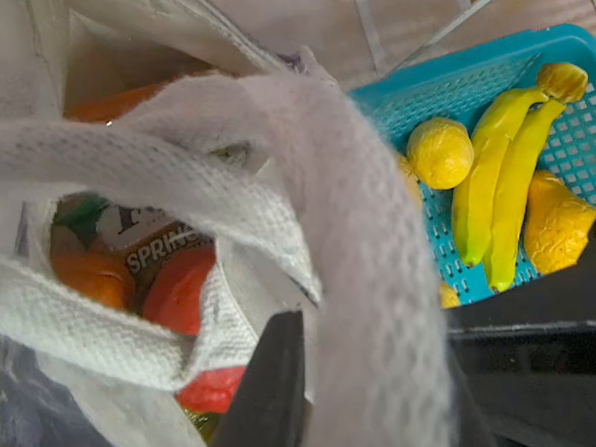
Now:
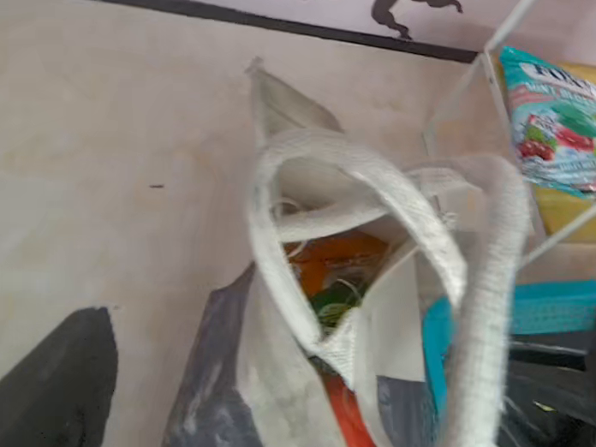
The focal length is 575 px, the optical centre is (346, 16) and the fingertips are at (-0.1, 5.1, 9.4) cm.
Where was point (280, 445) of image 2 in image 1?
[118, 430]
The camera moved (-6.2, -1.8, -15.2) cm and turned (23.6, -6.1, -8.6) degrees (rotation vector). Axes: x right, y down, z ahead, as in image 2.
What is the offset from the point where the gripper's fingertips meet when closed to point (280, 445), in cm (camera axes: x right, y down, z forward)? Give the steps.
In image 1: (118, 430)
Lens distortion: small
With the camera's turn undone = (118, 430) rotated by (-23.6, 6.1, 8.6) degrees = (-22, 865)
Parallax in y = 865 − 445 = 420 px
Pixels from centre = 865 − 16 = 849 px
Depth = (focal length × move down − pixels from centre × move ahead) / parallax = (575 × (-1.8) − 849 × (-15.2)) / 420 = (-1035 − (-12904.8)) / 420 = 11869.8 / 420 = 28.3 cm
Right of the camera ≈ -3.3 cm
Down from the camera ≈ 19.8 cm
From the fingertips = (right, down, depth) − fingertips = (-3.3, 19.8, 28.3) − (-0.1, 5.1, 9.4) = (-3.2, 14.7, 18.9) cm
Is that point where the fingertips would close? no
